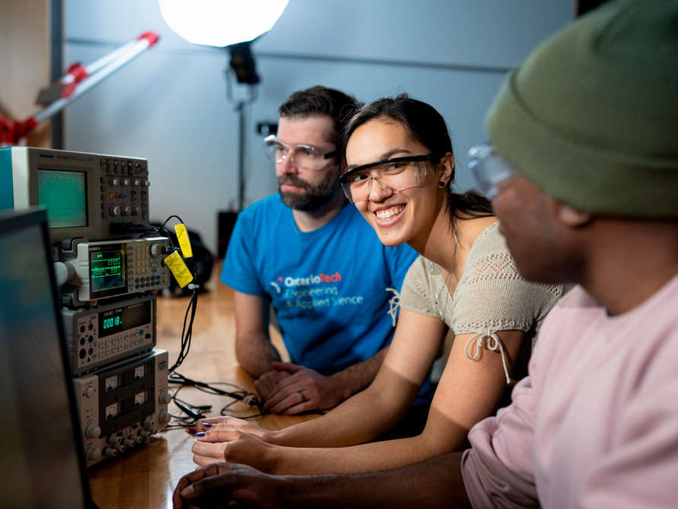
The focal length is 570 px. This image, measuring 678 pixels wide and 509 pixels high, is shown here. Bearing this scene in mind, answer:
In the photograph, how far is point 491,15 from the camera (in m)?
4.24

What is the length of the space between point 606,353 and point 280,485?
1.79 feet

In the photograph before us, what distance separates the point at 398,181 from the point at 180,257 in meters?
0.49

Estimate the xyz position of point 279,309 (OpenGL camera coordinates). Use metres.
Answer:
(-0.19, -0.18, -1.84)

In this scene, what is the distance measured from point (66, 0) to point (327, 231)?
2719 millimetres

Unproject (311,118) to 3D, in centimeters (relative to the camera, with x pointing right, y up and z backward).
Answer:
(-8, 42, -176)

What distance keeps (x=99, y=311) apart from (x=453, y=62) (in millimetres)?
3762

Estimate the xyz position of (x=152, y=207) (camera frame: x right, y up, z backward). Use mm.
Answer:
(-1207, 304, -3675)

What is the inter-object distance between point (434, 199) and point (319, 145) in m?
0.60

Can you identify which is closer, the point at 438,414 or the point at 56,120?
the point at 438,414

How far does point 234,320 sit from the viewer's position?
7.31ft

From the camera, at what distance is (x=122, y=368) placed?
1.07 meters

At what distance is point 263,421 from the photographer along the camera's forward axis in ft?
4.24

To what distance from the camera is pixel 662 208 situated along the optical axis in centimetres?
54

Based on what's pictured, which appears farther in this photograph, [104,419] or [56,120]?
[56,120]

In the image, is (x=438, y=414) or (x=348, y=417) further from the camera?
(x=348, y=417)

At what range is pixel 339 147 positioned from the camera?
1.80 m

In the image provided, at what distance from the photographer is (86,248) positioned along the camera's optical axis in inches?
38.4

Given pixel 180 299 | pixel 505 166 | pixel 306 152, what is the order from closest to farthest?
pixel 505 166, pixel 306 152, pixel 180 299

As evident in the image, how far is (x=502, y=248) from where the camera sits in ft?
3.55

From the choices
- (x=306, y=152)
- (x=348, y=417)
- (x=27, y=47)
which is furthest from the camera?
(x=27, y=47)

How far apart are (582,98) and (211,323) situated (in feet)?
5.96

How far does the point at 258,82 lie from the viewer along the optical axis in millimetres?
3514
